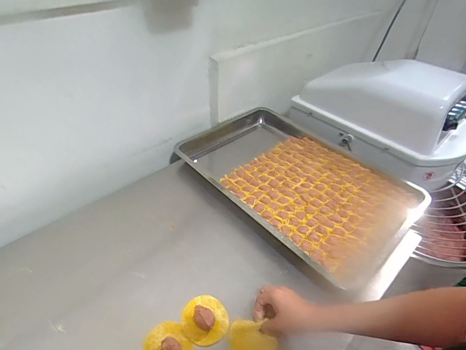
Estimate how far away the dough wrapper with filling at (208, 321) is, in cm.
50.9
